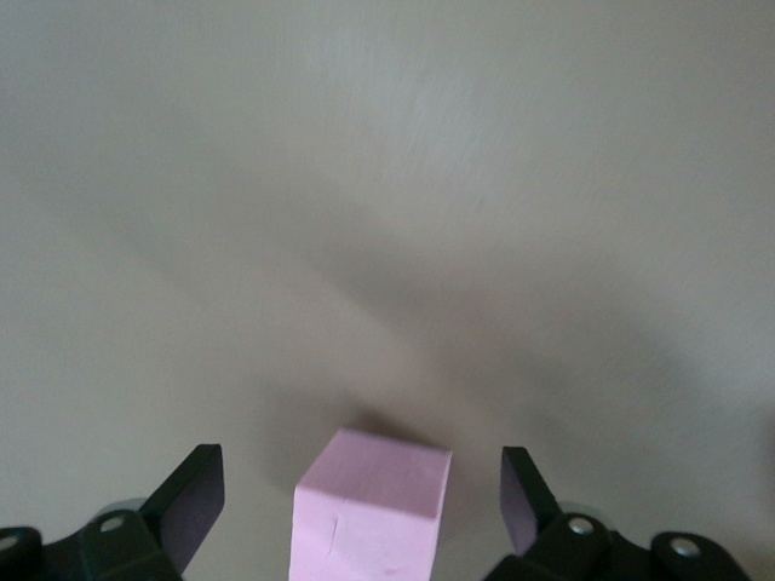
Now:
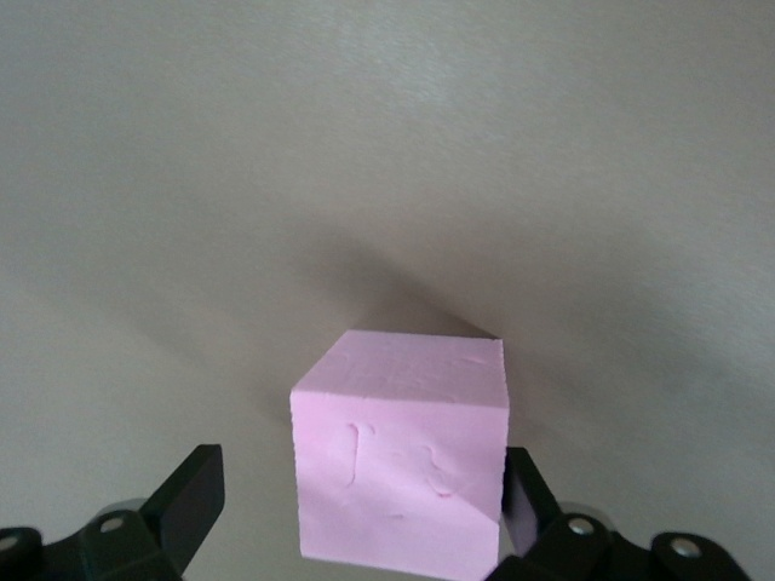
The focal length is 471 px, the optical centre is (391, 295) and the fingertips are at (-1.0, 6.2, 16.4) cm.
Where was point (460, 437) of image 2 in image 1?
[404, 535]
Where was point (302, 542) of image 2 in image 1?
out of view
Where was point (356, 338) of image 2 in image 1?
[345, 439]
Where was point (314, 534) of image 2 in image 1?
out of view
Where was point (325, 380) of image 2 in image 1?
[319, 480]
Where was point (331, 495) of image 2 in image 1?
[314, 559]
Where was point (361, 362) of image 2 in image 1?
[346, 465]
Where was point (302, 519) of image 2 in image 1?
[292, 571]
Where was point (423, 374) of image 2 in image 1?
[386, 482]
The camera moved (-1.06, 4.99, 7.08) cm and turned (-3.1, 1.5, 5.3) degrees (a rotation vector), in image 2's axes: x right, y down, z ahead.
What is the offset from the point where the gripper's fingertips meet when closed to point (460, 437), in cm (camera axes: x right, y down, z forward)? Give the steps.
Same point in image 1: (404, 535)
Lens distortion: small
Without the rotation = (404, 535) rotated by (3.1, -1.5, -5.3) degrees = (412, 502)
Disparity in y = 502 − 437 = 65 px
Pixels from centre = 502 − 295 = 207 px
Depth = (focal length × move down − pixels from centre × move ahead) ÷ disparity = (471 × 4.99 − 207 × 7.08) ÷ 65 = (2350.29 − 1465.56) ÷ 65 = 884.73 ÷ 65 = 13.6 cm
Right of the camera = (x − centre x) × depth ÷ focal length = (460 − 391) × 13.6 ÷ 471 = 2.0 cm
Down from the camera = (y − centre y) × depth ÷ focal length = (437 − 295) × 13.6 ÷ 471 = 4.1 cm
From the fingertips = (right, down, depth) − fingertips = (2.0, 4.1, 13.6) − (-1.0, 6.2, 16.4) = (3.0, -2.1, -2.8) cm
Would the fingertips close on that exact spot? no
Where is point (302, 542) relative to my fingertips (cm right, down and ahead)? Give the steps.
Same point in image 1: out of view, so can't triangulate
Estimated depth ≈ 15.0 cm
Right of the camera = (x − centre x) × depth ÷ focal length = (302 − 391) × 15.0 ÷ 471 = -2.8 cm
Down from the camera = (y − centre y) × depth ÷ focal length = (542 − 295) × 15.0 ÷ 471 = 7.9 cm
From the fingertips = (right, down, depth) − fingertips = (-2.8, 7.9, 15.0) − (-1.0, 6.2, 16.4) = (-1.8, 1.7, -1.4) cm
Would the fingertips close on that exact spot? maybe
